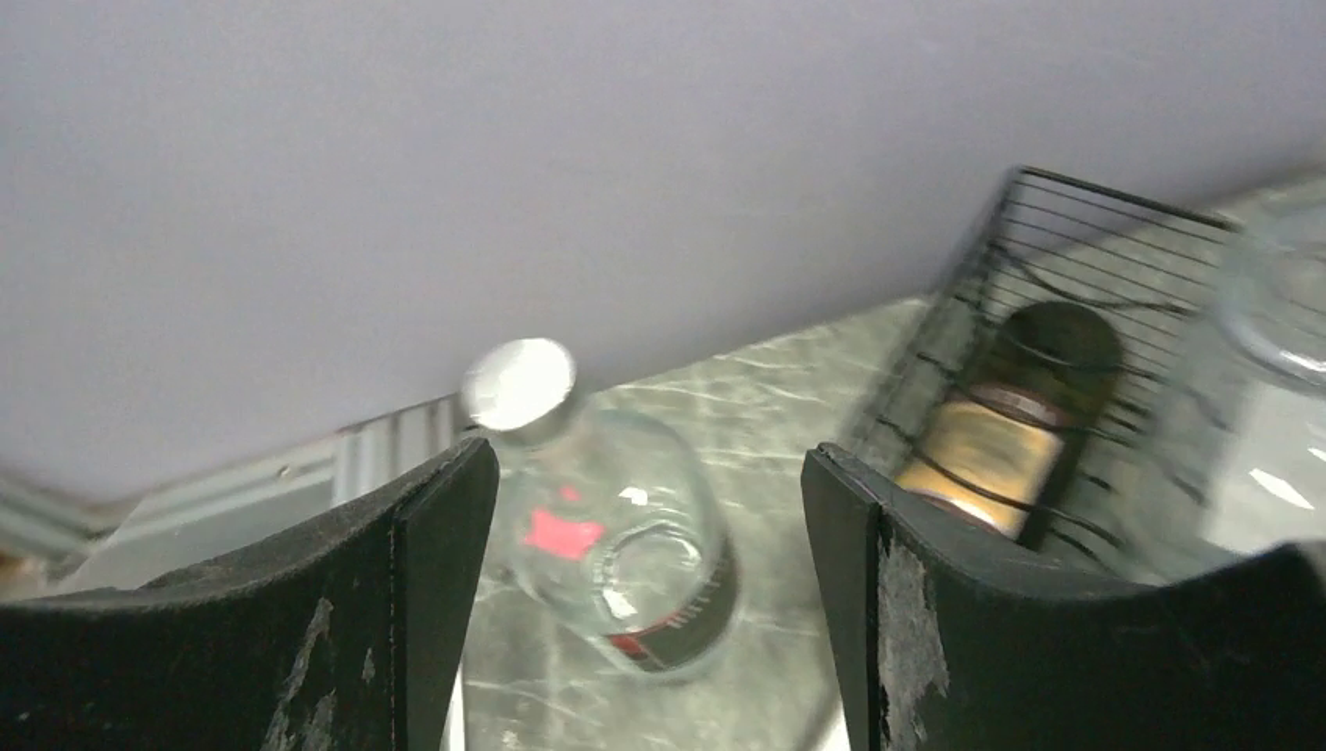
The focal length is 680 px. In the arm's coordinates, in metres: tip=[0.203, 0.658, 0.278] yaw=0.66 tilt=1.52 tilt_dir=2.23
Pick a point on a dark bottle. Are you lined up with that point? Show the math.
Dark bottle: at (1015, 418)
Spot straight below the gripper: (751, 705)
Gap right in the picture: about 0.144 m
Gap up in the picture: about 0.106 m
Picture right, in the arm's axes = (cos(yaw), sin(yaw)) = (cos(0.66), sin(0.66)) = (0.790, 0.613)
Picture up, in the arm's axes = (-sin(yaw), cos(yaw)) = (-0.613, 0.790)
Move = gap right * picture right + gap up * picture up = 0.144 * (0.790, 0.613) + 0.106 * (-0.613, 0.790) = (0.049, 0.172) m
Target = tip + move = (0.203, 0.658) + (0.049, 0.172) = (0.252, 0.830) m
Distance to move = sqrt(0.049^2 + 0.172^2) = 0.179 m
Lined up (within 0.02 m)? 0.179 >= 0.02, so no
